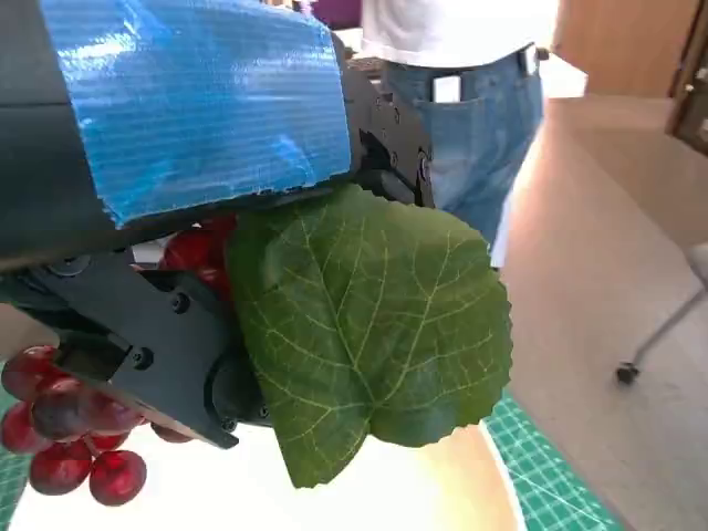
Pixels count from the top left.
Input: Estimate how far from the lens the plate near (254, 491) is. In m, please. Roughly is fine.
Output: 0.26 metres or so.
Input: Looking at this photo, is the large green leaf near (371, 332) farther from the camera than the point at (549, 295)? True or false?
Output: false
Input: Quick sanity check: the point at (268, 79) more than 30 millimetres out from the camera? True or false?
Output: true
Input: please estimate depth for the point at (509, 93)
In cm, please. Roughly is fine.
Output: The camera is 76 centimetres from the point at (509, 93).
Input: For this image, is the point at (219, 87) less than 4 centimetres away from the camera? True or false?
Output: false
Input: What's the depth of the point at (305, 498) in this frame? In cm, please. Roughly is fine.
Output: Maybe 26 centimetres.
